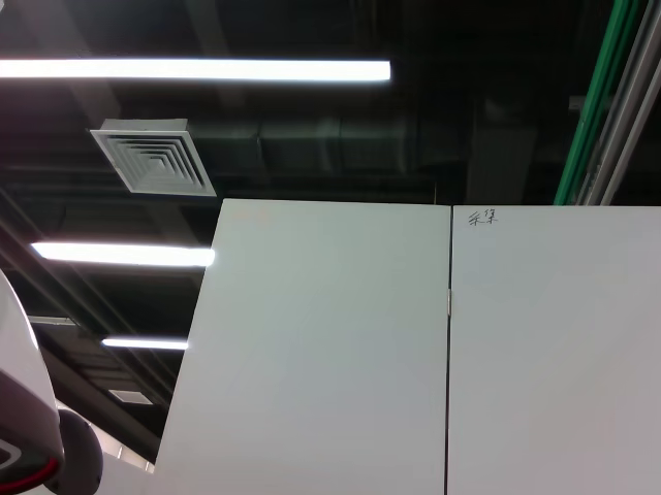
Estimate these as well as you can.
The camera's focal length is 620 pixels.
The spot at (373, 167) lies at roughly 2.81 metres from the camera.
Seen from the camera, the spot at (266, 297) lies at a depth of 0.94 metres.
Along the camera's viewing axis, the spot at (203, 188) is 3.05 metres out.
